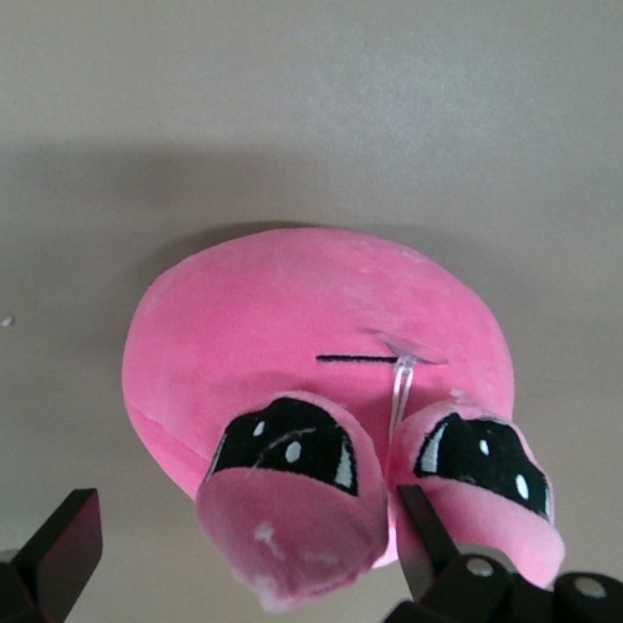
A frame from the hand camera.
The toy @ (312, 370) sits 1.8 in from the gripper's fingertips.
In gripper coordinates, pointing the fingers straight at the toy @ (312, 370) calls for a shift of 0.8 in right and 1.5 in up.
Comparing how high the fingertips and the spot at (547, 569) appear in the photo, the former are higher.
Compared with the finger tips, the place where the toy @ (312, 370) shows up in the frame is higher.
